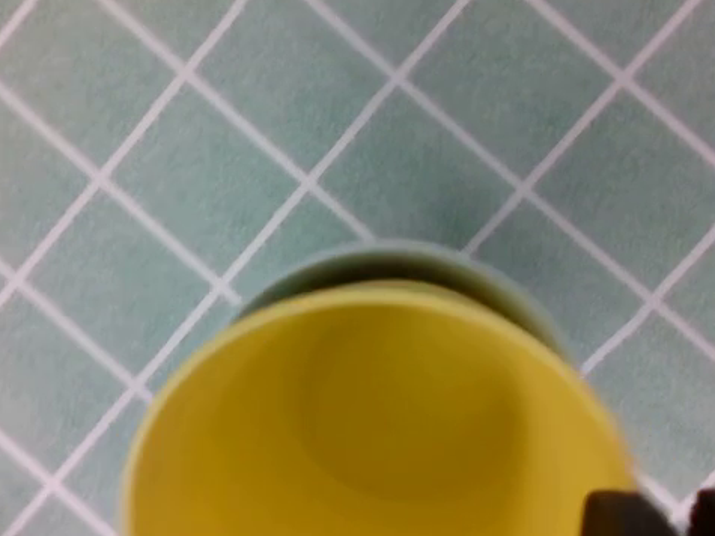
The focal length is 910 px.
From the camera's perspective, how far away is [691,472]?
0.896 ft

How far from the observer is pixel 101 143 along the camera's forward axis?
0.273 m

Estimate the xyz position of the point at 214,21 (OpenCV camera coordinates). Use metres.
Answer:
(-0.042, -0.073, 0.271)

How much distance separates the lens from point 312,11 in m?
0.269

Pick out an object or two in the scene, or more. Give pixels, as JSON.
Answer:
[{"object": "yellow cup", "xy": [374, 488]}]

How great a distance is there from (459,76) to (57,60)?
12.0cm

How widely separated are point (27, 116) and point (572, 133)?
16.2 cm

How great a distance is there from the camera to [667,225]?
270 mm

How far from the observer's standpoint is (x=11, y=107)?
0.274 metres

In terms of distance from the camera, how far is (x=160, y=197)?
27.3 centimetres

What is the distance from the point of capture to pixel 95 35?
0.892 ft

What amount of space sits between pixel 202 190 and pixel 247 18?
0.170 ft

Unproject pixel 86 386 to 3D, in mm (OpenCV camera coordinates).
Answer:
(-84, 37, 276)

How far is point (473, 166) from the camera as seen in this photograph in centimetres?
27.0

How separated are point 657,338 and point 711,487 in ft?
0.153
